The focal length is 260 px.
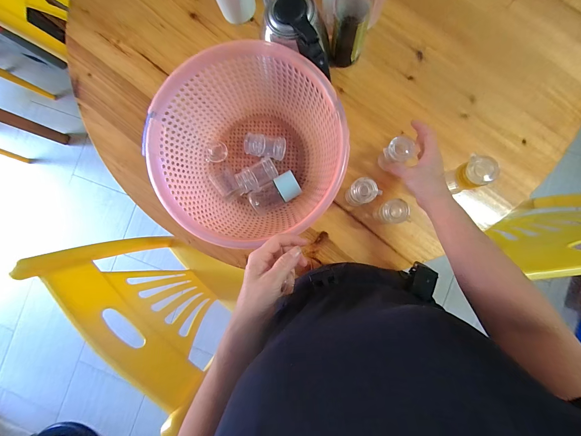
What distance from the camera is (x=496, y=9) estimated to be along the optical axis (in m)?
0.55

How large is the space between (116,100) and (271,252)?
56.2 centimetres

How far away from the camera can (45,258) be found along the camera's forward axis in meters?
0.53

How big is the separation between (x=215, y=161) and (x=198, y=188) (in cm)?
7.2

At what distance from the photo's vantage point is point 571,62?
1.796 feet

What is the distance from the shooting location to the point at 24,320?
1720 mm

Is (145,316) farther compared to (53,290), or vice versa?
(145,316)

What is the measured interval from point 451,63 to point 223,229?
1.922ft

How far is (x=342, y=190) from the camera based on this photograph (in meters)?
0.56

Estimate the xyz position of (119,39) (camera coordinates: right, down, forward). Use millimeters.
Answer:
(-411, -428, 630)

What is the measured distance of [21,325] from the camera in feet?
5.69

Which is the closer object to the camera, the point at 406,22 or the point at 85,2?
the point at 406,22

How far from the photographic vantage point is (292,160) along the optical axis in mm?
564

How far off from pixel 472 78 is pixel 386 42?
19.6cm

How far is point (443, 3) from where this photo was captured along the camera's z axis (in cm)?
56.7

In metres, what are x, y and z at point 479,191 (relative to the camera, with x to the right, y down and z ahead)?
(0.388, -0.055, 0.541)

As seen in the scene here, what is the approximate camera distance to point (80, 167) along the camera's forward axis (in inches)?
59.66

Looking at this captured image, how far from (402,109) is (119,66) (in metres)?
0.66

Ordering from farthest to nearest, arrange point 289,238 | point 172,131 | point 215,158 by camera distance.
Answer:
point 215,158 → point 172,131 → point 289,238

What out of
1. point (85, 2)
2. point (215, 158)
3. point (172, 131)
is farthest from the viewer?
point (85, 2)

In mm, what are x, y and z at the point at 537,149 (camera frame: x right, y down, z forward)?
(495, -137, 527)

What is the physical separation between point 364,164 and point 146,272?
0.63 meters
